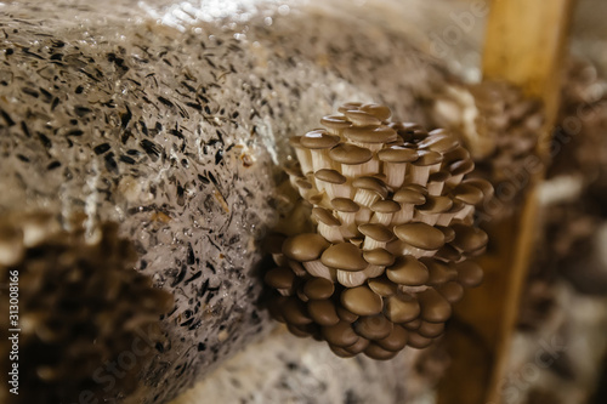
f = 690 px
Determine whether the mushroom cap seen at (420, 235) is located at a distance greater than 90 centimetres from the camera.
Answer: No.
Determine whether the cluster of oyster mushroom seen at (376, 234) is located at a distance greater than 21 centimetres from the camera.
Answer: Yes.
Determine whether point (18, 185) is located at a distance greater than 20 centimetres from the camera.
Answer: Yes.
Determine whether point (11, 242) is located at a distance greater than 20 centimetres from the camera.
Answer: Yes.
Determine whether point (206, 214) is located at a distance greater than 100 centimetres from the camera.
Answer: No.
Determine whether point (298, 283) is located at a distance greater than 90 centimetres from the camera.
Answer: No.
